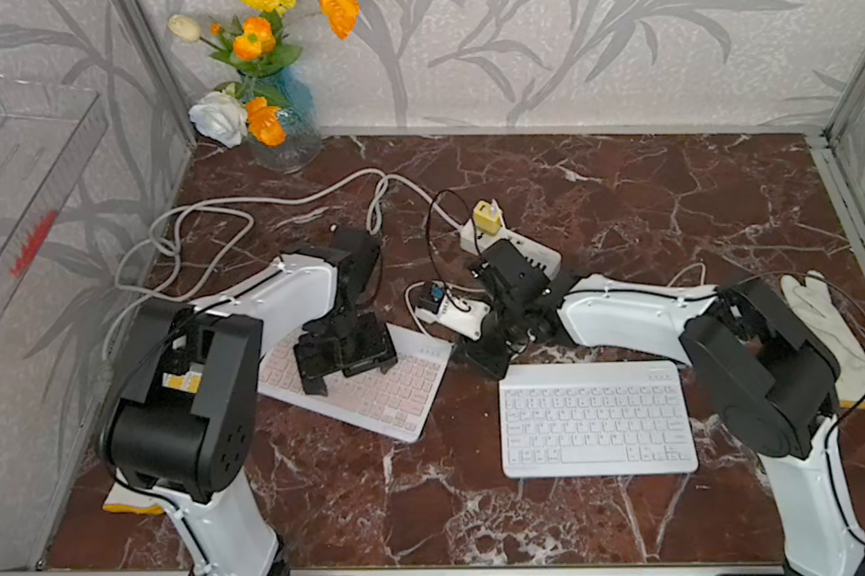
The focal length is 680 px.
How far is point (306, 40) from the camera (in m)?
1.117
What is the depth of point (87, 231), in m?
0.971
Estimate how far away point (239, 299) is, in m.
0.562
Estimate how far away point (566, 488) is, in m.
0.841
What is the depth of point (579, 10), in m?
1.091
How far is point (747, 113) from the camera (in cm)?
126.2
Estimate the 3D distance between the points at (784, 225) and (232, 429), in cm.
91.8
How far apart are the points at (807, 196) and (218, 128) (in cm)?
93.6
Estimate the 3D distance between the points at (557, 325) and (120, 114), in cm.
77.5
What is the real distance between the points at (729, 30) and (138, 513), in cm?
109.7
